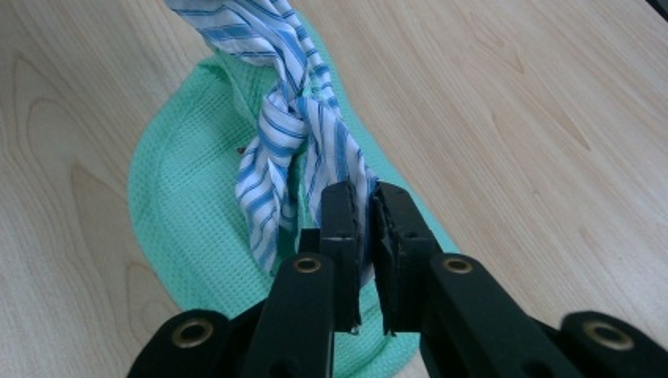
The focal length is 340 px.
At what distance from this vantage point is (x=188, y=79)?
186 mm

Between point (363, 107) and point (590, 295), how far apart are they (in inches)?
6.71

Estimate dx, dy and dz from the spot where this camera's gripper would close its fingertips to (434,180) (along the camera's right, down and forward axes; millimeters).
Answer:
(50, -14, 88)

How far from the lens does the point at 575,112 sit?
0.243m

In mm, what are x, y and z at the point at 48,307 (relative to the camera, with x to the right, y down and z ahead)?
(-119, 49, 142)

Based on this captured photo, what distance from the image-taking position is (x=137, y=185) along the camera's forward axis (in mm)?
163

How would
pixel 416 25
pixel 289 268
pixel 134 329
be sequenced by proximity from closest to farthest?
pixel 289 268 → pixel 134 329 → pixel 416 25

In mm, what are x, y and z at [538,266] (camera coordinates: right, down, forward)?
(117, 44, 194)

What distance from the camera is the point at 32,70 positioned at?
0.578 feet

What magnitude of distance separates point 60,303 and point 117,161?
67mm

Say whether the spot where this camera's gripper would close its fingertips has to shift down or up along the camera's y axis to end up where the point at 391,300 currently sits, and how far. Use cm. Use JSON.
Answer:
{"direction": "down", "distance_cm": 1.7}

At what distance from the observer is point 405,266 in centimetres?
7.4

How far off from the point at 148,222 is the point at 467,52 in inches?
9.06

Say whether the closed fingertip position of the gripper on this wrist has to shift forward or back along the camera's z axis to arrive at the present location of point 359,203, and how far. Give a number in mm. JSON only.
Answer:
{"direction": "back", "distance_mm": 20}

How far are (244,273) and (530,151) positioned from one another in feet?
0.631

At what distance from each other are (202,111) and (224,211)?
0.057m

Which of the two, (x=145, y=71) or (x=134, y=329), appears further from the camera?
(x=145, y=71)

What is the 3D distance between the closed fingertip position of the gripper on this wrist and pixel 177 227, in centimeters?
9.5

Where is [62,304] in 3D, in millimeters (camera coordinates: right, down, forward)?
(-114, 49, 143)

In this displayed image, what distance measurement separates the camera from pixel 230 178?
172mm

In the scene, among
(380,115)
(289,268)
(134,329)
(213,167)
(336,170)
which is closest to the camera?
(289,268)

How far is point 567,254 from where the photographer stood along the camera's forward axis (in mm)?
201

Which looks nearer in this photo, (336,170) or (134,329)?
(336,170)

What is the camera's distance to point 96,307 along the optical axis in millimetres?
145

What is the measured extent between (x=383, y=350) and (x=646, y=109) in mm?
274

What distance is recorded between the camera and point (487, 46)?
0.819 ft

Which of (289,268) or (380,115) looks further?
(380,115)
